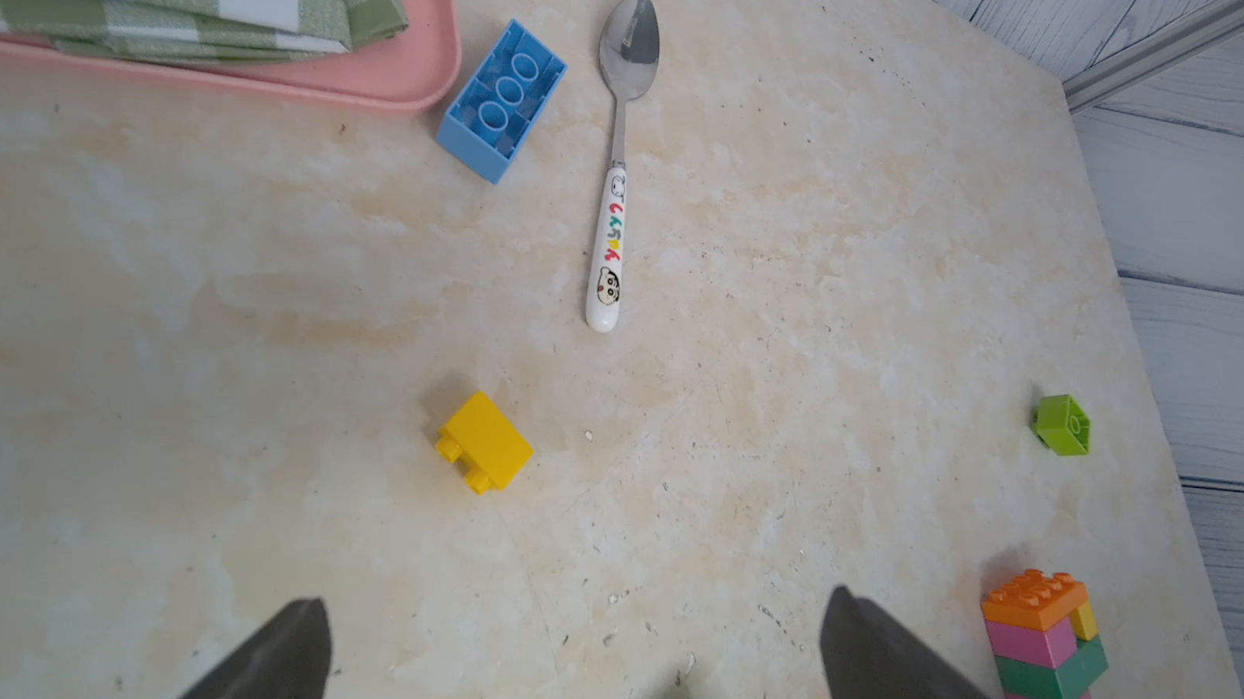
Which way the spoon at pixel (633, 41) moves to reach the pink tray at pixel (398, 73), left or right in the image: left.
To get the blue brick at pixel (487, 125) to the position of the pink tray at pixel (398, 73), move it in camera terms 4.0 cm left, 2.5 cm up and 0.9 cm forward.
